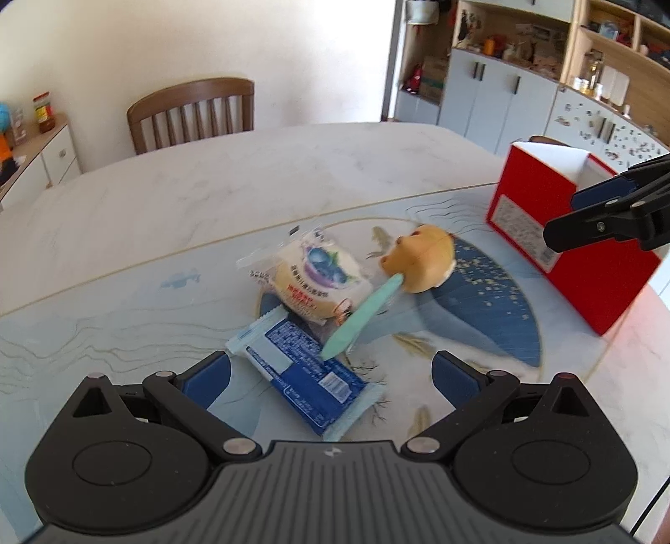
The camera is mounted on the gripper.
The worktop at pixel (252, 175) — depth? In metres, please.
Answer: Approx. 0.39 m.
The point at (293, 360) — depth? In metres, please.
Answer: Approx. 0.19 m.
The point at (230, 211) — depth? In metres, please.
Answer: Approx. 0.33 m.
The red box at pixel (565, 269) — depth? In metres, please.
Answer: Approx. 0.26 m.
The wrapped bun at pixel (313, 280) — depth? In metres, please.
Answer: Approx. 0.20 m.
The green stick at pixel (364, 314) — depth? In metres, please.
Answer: Approx. 0.20 m.
